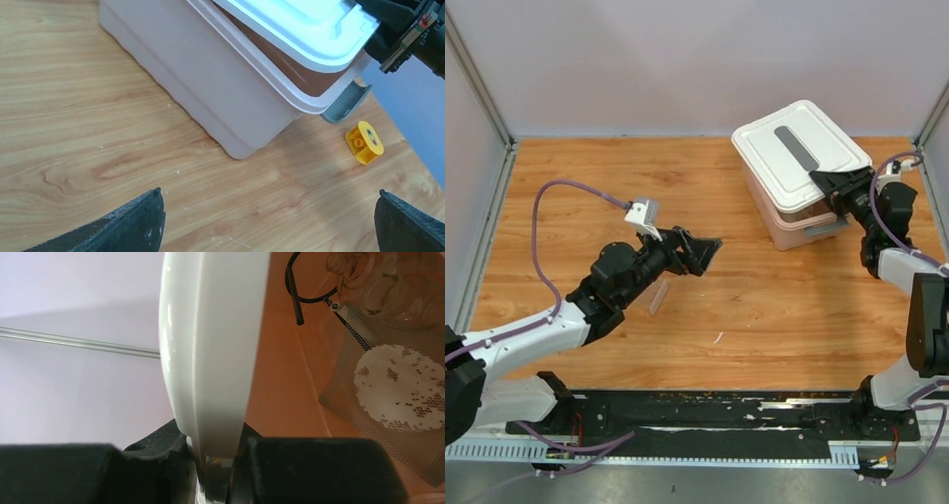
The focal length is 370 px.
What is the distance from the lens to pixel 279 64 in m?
0.337

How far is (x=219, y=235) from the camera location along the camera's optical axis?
371 mm

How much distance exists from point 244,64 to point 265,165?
0.522ft

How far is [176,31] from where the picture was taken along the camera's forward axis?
38.0 cm

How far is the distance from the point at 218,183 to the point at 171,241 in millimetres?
90

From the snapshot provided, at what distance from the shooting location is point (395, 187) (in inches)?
21.89

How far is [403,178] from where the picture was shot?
58.4 cm

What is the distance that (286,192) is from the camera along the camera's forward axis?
445mm

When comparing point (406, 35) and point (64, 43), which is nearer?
point (406, 35)

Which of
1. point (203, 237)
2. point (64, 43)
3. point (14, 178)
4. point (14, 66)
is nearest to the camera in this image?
point (14, 178)

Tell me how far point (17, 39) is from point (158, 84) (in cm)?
14.5

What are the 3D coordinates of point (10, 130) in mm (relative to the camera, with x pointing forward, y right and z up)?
(346, -184, -5)

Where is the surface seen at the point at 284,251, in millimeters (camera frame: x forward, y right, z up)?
(392, 70, -140)

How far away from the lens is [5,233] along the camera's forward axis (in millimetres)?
295

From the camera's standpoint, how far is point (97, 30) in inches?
18.33

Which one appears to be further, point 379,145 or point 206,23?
point 379,145

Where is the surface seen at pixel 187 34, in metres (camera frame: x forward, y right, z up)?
(0.372, -0.032, 0.088)

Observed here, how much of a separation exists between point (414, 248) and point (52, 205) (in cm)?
29.9

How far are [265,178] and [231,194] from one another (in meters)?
0.057

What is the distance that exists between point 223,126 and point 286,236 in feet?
0.474

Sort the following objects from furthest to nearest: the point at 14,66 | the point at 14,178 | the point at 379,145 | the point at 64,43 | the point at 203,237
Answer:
the point at 379,145, the point at 64,43, the point at 14,66, the point at 203,237, the point at 14,178

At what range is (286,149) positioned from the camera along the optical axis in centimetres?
49.0

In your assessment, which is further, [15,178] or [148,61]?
[148,61]
